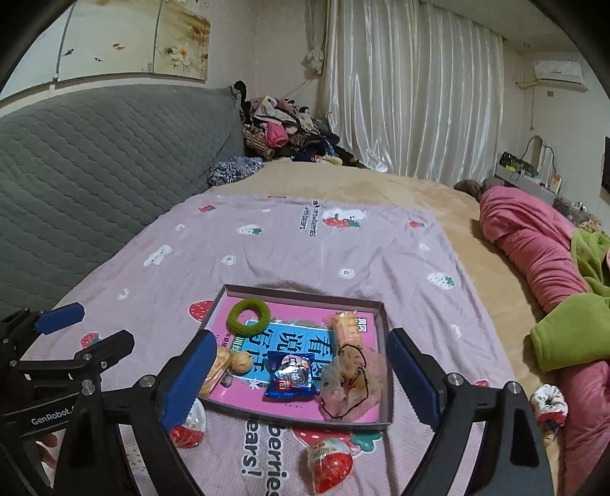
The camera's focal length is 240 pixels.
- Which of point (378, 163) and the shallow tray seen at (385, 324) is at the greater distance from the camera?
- Farther: point (378, 163)
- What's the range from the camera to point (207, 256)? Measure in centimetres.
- About 54.8 cm.
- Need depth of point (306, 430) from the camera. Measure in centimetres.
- Close to 25.6 cm.
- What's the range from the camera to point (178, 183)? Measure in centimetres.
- Around 90.7 cm.
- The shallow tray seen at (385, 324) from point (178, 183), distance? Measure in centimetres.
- My estimate is 100.2 cm.
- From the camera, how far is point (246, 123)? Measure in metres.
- It's 1.526 m away.
